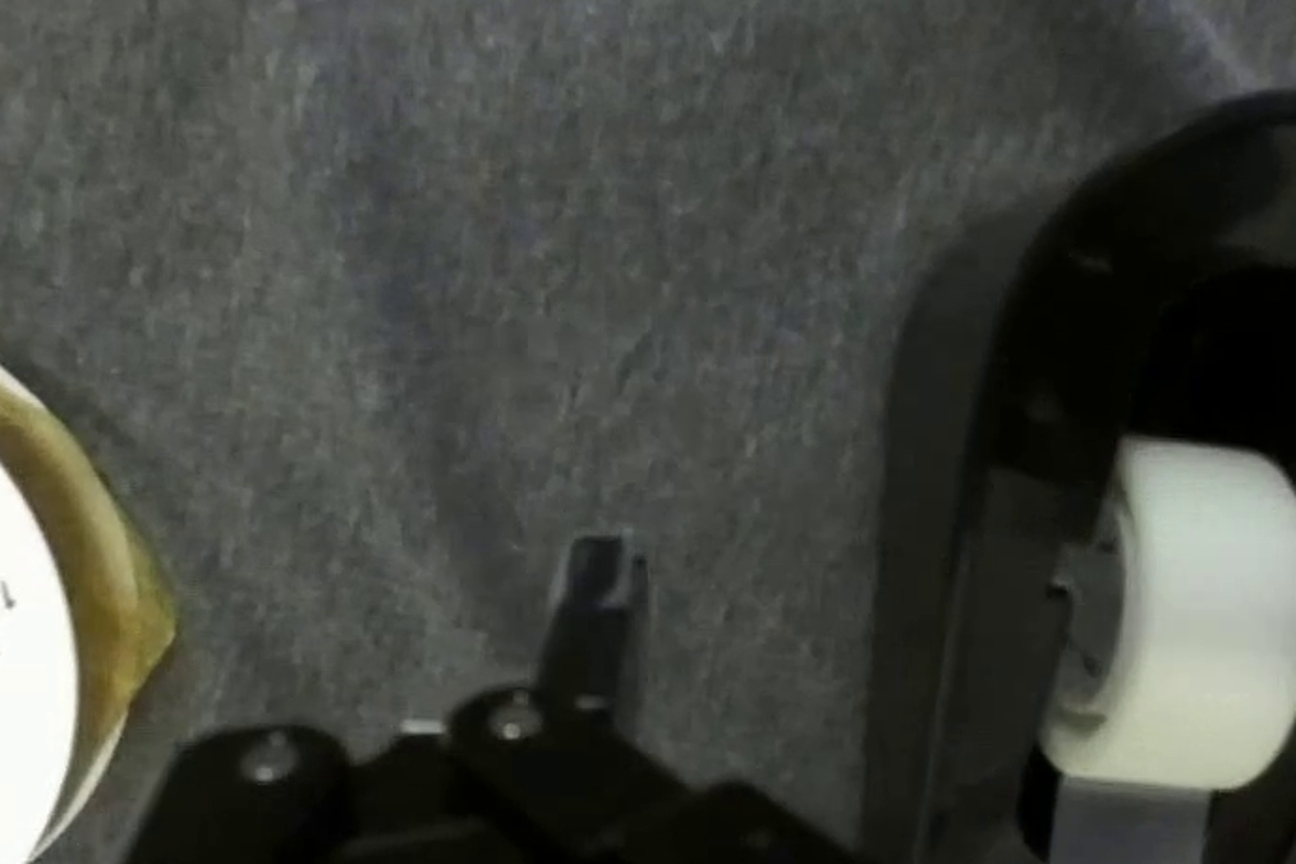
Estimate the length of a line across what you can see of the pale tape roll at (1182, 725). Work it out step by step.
True size: about 4.0 cm
Edges: (1152, 786), (1244, 453)
Size in the image = sqrt((1244 - 1152)^2 + (786 - 453)^2) = 345 px
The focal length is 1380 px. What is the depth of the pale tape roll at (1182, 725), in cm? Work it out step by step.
Distance = focal length * true size / size in the image = 1380 * 4.0 / 345 = 16.0 cm
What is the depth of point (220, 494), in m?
0.214
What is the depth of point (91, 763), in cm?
20.8
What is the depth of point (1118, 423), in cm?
15.7
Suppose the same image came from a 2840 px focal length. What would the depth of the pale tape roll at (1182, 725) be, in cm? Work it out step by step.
Distance = focal length * true size / size in the image = 2840 * 4.0 / 345 = 32.9 cm
